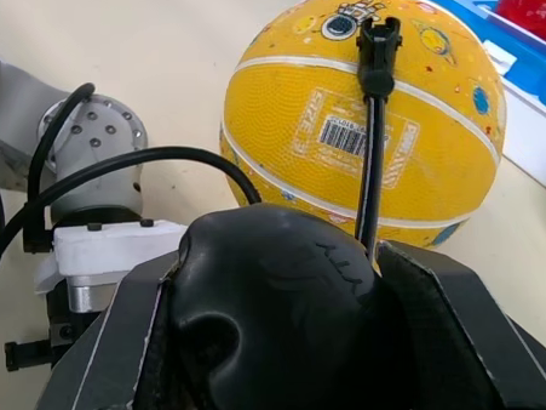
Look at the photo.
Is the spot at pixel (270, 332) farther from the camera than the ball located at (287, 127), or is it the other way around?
The ball located at (287, 127)
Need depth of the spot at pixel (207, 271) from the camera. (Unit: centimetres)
About 7.6 centimetres
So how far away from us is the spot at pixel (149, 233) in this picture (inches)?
About 7.0 inches
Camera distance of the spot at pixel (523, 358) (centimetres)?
About 6.1 centimetres
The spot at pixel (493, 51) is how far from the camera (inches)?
About 19.3 inches
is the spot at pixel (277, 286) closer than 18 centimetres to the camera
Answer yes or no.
Yes
